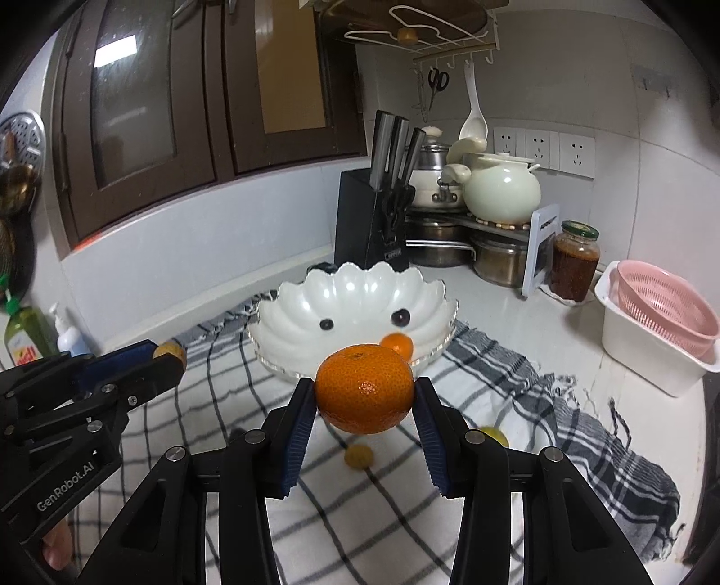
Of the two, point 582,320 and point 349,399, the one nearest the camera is point 349,399.
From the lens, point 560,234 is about 42.3cm away.
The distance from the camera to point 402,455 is 24.9cm.
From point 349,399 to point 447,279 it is 50.2cm.
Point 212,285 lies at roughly 50.1cm from the camera.
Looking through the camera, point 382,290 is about 47.3cm away.
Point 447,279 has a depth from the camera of 56.5cm.
